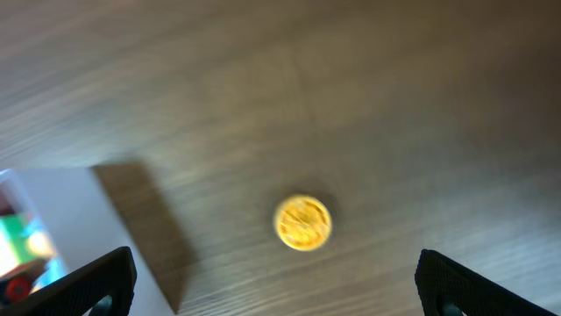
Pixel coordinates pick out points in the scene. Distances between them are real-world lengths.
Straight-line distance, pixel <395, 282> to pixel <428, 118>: 17.0 centimetres.
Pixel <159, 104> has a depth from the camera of 30.9 centimetres.
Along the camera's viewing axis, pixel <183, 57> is 30.8 centimetres out.
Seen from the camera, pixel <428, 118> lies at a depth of 28.8 centimetres.
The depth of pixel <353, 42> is 29.5 centimetres.
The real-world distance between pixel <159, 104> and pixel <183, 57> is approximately 5.7 centimetres.
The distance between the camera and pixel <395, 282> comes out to 28.8 centimetres.
